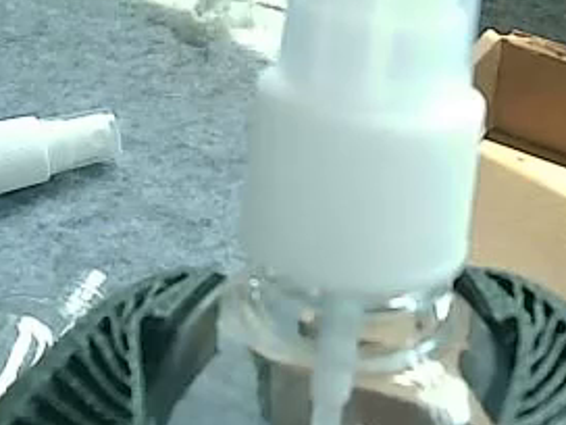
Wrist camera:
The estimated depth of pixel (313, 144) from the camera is 8.8 centimeters.
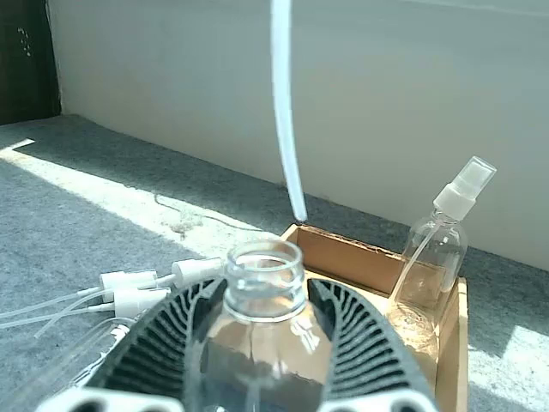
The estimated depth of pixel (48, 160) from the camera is 52.0 centimeters.
